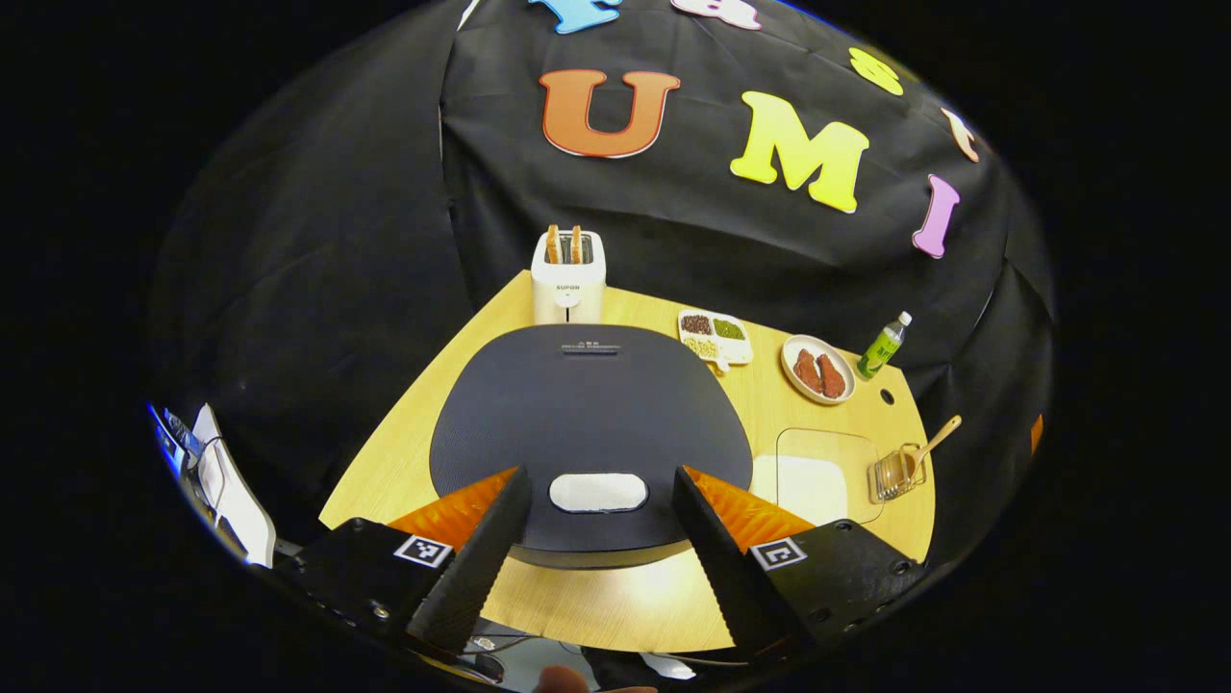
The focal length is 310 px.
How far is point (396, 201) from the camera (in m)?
0.503
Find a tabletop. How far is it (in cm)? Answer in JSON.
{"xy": [403, 462], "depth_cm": 31.5}
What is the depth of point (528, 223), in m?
0.677
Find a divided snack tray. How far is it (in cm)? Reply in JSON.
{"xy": [716, 333], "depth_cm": 58.5}
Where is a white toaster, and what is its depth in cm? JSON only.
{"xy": [567, 279], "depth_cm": 41.9}
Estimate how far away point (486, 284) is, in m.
0.831
